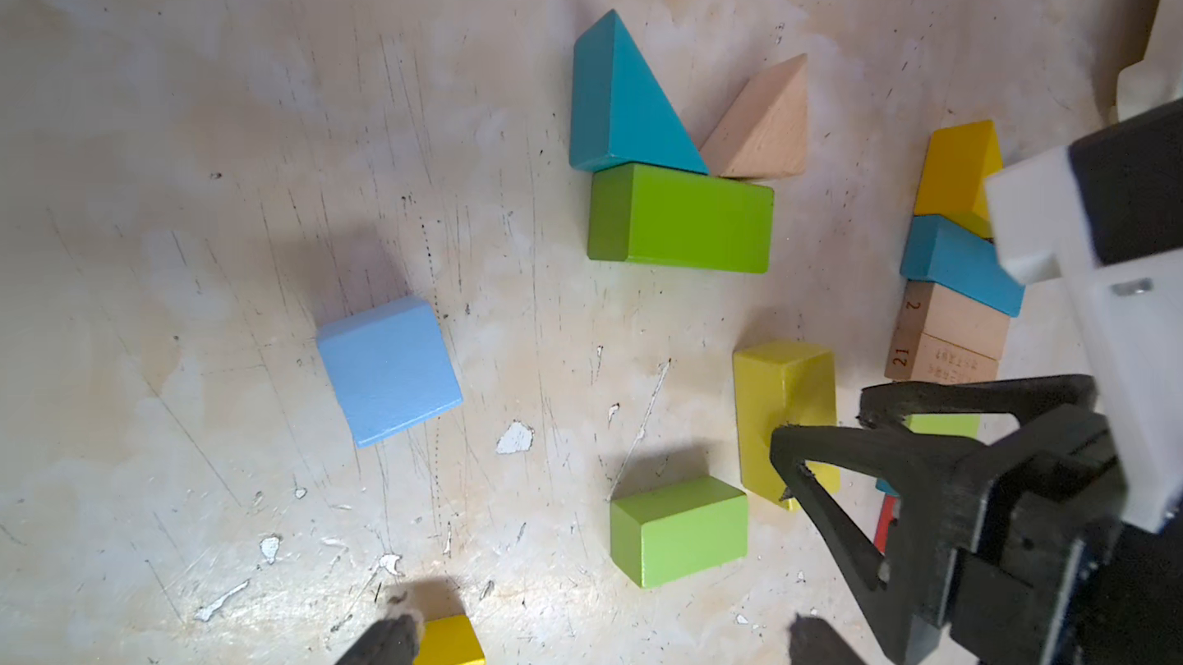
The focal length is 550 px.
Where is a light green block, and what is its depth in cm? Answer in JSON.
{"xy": [665, 216], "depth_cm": 18.1}
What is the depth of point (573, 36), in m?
0.191
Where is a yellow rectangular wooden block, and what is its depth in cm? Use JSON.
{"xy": [451, 664], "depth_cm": 17.1}
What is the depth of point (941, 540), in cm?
14.8
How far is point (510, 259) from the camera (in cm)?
18.9
